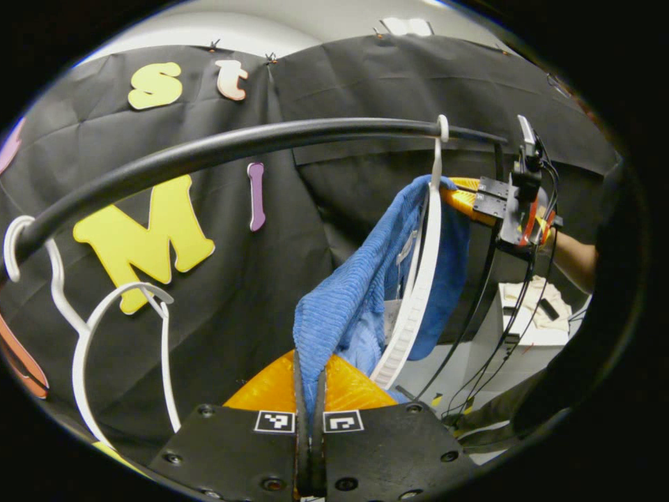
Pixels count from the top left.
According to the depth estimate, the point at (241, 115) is 0.609 m from the camera.
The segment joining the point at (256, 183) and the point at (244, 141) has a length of 0.707 m.
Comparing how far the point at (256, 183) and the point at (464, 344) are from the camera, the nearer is the point at (256, 183).
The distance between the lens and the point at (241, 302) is 0.685 m.
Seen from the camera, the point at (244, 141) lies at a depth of 0.081 m.
